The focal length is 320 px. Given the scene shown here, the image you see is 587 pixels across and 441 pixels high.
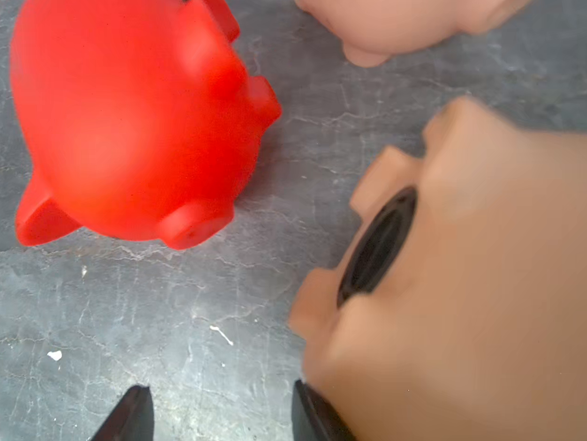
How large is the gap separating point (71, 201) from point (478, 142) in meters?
0.121

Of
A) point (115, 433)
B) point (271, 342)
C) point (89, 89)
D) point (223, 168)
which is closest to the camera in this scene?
point (115, 433)

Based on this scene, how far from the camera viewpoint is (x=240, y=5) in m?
0.198

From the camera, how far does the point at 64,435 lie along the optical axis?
16.9 cm

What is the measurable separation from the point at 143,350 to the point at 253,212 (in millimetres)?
100

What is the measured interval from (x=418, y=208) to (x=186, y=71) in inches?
2.98

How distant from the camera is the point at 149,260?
17.9 cm

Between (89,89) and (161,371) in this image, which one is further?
(161,371)

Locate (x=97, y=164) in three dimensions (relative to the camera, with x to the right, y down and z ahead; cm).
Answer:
(-6.5, -1.7, 9.2)

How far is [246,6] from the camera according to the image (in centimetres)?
19.7

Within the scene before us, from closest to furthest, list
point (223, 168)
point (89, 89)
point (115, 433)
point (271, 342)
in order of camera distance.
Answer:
point (115, 433) < point (89, 89) < point (223, 168) < point (271, 342)

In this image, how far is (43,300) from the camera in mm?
182

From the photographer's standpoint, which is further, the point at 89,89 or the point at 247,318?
the point at 247,318

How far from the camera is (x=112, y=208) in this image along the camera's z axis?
0.101 m

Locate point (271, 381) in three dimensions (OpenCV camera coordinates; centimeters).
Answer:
(-1.3, 7.8, 16.5)

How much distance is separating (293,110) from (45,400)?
22.9 centimetres

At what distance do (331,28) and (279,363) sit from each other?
0.505 feet

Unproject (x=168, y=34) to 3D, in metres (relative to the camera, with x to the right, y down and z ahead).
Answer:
(-0.039, -0.054, 0.092)

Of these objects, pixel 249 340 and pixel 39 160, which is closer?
pixel 39 160

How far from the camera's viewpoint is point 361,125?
0.180 m

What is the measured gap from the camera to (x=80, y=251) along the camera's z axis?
0.184 meters

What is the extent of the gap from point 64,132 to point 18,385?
0.621 feet

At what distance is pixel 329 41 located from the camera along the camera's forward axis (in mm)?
188
